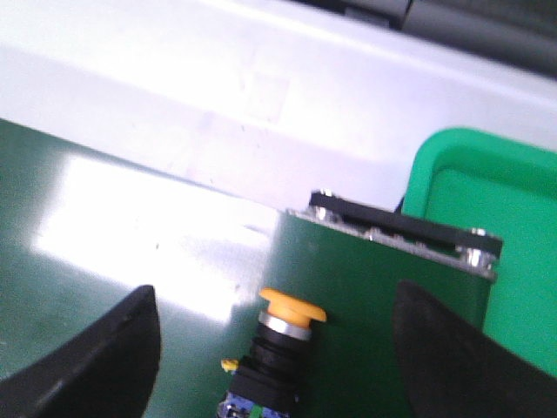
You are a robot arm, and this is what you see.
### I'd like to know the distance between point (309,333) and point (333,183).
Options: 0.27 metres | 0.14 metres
0.14 metres

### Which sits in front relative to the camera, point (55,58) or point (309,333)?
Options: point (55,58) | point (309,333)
point (309,333)

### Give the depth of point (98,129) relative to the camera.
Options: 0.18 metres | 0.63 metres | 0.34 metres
0.34 metres

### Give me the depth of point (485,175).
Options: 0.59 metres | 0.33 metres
0.33 metres

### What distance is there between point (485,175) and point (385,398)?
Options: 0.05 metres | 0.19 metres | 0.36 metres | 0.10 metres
0.19 metres

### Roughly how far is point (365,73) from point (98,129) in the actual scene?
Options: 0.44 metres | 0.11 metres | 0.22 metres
0.22 metres

